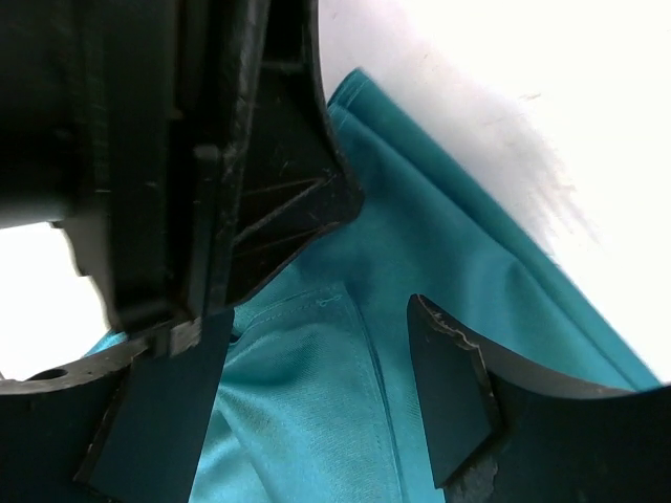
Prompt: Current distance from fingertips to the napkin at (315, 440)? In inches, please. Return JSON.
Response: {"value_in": 3.3}

